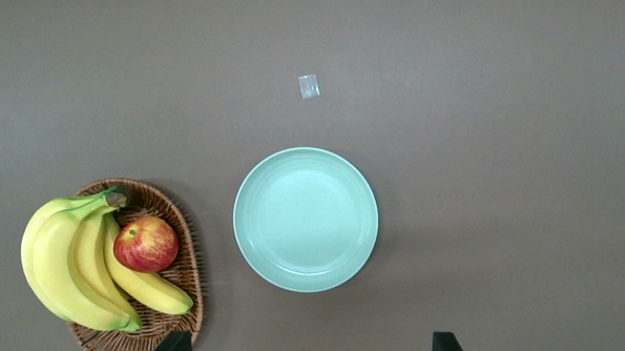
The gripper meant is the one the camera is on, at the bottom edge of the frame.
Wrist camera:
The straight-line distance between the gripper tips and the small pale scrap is 17.5 inches.
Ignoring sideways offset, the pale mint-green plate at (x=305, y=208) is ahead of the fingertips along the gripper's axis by 15.9 inches.
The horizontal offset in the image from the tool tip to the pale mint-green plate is 1.5 inches left.
